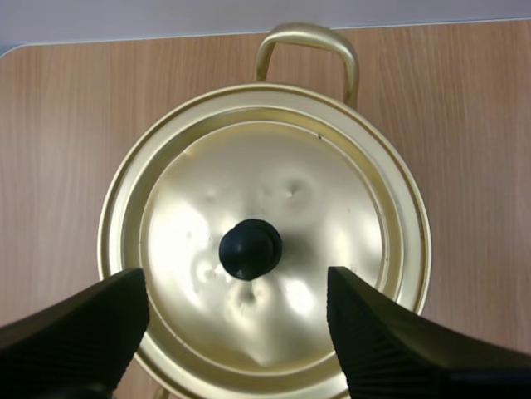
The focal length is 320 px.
Prompt: Edge to edge, how wide is the small black knob at (251, 247), in inches?
Response: Just about 1.2 inches.

Prompt: Estimate the distance between the camera and the small black knob at (251, 247). [inches]
Response: Its depth is about 5.4 inches.

